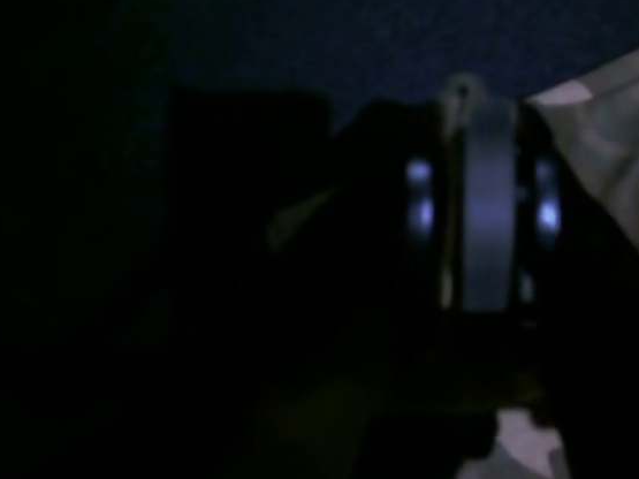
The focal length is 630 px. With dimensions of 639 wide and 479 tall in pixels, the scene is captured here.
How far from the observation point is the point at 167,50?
6.94 inches

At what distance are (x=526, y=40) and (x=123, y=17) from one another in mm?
107

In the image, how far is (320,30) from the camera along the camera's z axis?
6.54 inches

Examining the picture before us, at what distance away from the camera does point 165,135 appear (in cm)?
17.6

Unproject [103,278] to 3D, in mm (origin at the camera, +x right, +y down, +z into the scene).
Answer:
(-53, 9, 180)

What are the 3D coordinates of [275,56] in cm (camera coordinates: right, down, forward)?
(-1.1, -4.8, 16.9)

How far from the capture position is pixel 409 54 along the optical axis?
16.0 cm

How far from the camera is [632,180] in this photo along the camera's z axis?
0.141 meters

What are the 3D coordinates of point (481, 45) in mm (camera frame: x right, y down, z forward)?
(42, -50, 155)

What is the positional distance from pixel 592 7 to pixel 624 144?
38 millimetres

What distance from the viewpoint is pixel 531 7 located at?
15.2 cm

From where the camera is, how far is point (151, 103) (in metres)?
0.177

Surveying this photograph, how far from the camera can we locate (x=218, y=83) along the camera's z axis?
0.173m

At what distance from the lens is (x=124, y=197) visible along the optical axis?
7.04 inches
